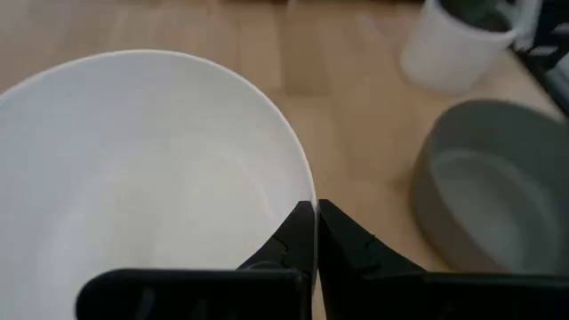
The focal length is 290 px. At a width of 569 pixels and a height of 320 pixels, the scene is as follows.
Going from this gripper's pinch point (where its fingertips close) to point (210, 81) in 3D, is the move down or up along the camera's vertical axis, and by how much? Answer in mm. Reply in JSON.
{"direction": "up", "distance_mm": 56}

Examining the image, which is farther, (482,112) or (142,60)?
(482,112)

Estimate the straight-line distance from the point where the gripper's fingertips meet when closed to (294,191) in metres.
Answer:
0.02

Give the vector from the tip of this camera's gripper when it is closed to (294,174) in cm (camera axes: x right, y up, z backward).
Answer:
(-0.7, 1.4, -1.1)

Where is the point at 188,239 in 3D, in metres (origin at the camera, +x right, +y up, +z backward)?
(-0.048, -0.038, -0.141)

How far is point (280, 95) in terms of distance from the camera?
0.29 meters

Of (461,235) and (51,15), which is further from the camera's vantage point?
(51,15)

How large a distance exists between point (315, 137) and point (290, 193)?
15.0 centimetres

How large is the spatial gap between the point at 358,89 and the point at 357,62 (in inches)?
1.79

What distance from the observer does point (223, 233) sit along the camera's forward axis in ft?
0.46

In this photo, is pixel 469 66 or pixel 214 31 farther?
pixel 214 31

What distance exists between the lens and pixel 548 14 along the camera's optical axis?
45.6 cm

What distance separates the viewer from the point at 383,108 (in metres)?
0.30

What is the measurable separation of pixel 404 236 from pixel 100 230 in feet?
0.67

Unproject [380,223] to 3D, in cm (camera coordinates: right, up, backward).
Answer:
(7.4, -4.8, -22.9)

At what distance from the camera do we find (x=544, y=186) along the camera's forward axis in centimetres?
25.1

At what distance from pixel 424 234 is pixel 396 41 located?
25.9cm

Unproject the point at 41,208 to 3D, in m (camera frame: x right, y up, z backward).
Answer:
(-0.113, -0.021, -0.130)

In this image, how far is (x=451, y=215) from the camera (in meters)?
0.18

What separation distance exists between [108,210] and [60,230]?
22mm

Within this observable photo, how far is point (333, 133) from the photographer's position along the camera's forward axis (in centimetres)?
27.5

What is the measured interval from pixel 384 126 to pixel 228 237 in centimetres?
20.8

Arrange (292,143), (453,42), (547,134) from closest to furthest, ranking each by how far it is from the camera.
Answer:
(292,143) → (547,134) → (453,42)

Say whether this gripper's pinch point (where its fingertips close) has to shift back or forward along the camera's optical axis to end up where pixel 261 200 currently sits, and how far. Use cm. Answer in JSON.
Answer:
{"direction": "forward", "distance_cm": 2.9}

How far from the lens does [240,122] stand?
0.443 feet

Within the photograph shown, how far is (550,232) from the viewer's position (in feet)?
0.78

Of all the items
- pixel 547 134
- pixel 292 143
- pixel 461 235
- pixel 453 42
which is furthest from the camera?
pixel 453 42
